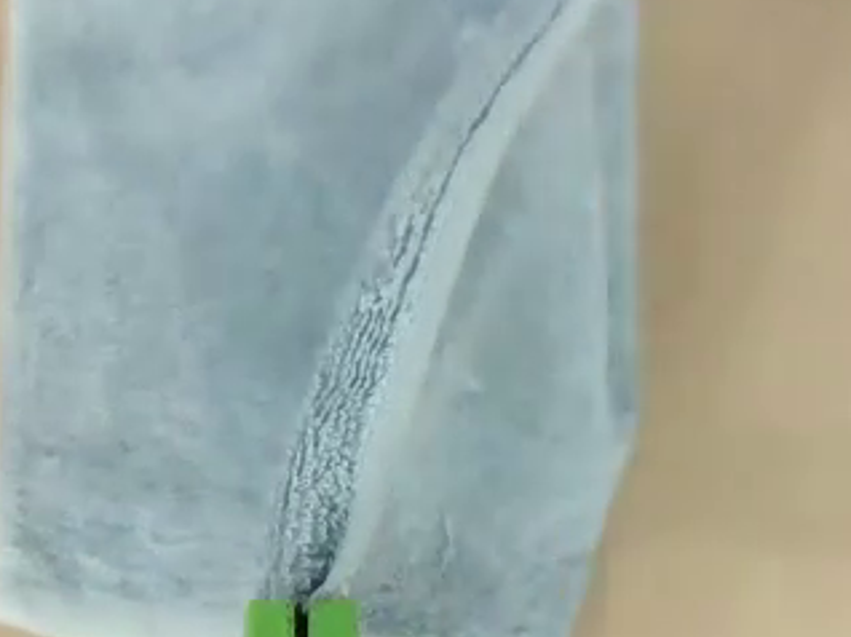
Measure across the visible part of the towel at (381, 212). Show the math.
Real size ≈ 18.2 cm
Edge pixels: (3, 173), (632, 238)
Size in pixels = √((632 - 3)² + (238 - 173)²) = 632 px
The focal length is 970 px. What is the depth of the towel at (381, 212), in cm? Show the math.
Depth = focal length · real size / size in pixels = 970 · 18.2 / 632 = 27.9 cm
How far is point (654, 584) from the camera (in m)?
0.271
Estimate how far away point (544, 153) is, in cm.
25.2
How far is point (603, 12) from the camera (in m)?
0.244
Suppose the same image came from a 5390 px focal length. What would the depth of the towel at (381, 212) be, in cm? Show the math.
Depth = focal length · real size / size in pixels = 5390 · 18.2 / 632 = 155.2 cm
